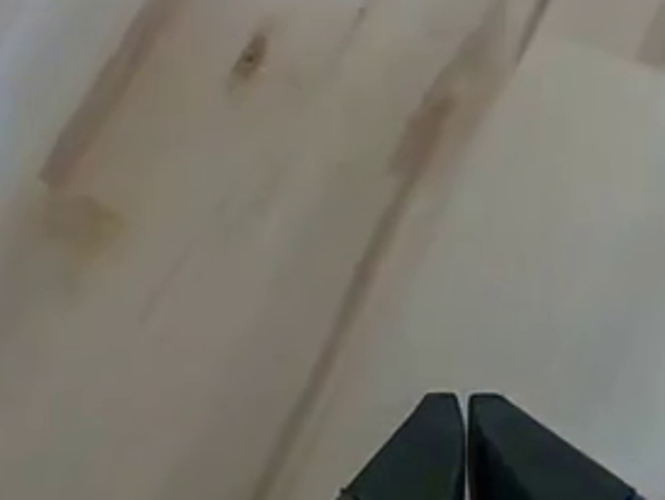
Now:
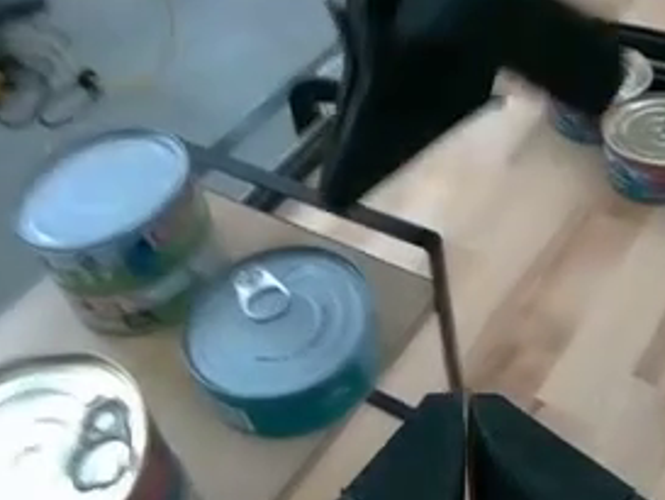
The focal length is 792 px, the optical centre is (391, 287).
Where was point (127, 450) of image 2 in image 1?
out of view
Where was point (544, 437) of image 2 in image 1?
on the gripper
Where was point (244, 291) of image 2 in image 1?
out of view
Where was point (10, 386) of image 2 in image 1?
out of view
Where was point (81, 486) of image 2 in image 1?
out of view
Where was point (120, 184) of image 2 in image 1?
out of view
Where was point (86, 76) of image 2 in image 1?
out of view
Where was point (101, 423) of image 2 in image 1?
out of view
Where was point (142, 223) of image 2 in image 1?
out of view
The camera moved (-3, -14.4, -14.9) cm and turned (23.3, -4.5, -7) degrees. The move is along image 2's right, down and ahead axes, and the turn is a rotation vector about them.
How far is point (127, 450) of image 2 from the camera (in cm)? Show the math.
Match in image 1: out of view, so can't triangulate
Estimated depth: about 24.7 cm
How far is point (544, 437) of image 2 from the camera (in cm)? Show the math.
Match in image 1: it moves with the camera, so can't triangulate
Estimated depth: about 9.0 cm
